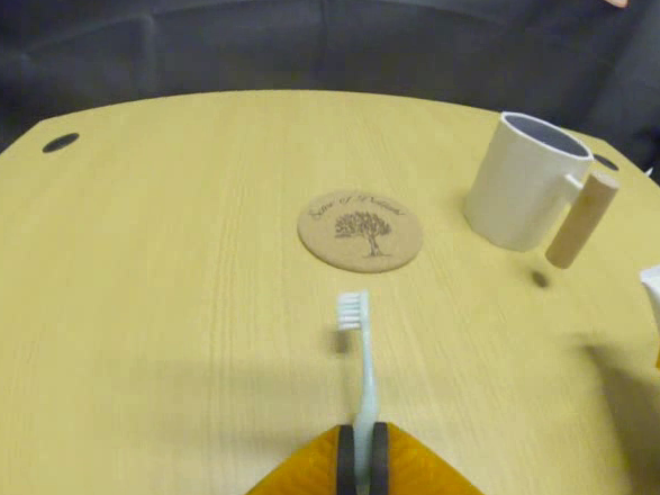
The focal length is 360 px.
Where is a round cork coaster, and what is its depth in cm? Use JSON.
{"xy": [360, 231], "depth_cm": 26.5}
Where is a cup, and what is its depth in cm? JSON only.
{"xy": [535, 178], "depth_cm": 23.3}
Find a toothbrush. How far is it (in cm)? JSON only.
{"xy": [355, 298], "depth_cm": 18.2}
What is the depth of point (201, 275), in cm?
21.8
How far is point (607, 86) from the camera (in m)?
0.550
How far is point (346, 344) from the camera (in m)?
0.201
